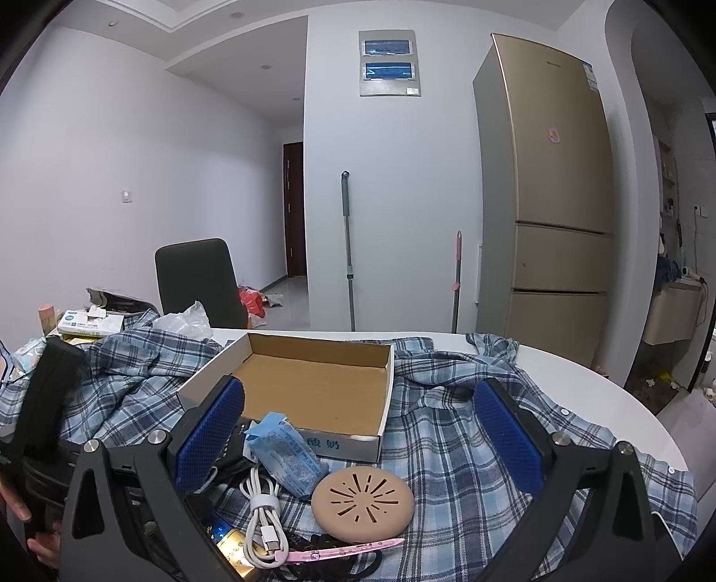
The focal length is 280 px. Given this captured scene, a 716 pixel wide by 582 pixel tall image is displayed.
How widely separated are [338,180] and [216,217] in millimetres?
1728

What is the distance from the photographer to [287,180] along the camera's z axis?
3938 mm

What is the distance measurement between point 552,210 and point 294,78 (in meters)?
2.67

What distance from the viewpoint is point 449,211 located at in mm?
1315

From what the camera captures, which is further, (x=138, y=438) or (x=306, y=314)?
(x=306, y=314)

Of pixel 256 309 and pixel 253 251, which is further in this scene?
pixel 253 251

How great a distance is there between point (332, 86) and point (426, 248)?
106.4 centimetres

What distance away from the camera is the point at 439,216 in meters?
1.33

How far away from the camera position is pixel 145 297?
158.4 centimetres

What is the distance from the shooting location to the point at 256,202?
3.23 m

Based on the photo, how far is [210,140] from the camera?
2130mm

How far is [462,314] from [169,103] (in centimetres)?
273.1

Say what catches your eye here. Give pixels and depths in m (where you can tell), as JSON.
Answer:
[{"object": "tissue pack", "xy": [287, 448], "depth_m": 0.197}, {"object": "round white table", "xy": [582, 381], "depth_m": 0.316}, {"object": "plaid shirt", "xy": [448, 448], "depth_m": 0.245}, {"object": "black chair", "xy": [197, 277], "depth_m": 1.024}, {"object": "tissue box", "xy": [87, 319]}, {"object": "plastic bag", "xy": [188, 319], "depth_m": 0.486}]

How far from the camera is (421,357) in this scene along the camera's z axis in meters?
0.38

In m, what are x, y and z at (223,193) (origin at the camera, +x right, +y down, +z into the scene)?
(-1.408, -1.119, 2.515)

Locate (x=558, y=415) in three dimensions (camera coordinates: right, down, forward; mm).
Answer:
(255, 147, 255)

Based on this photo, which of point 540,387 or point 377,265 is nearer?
point 540,387

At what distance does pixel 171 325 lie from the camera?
0.44 meters
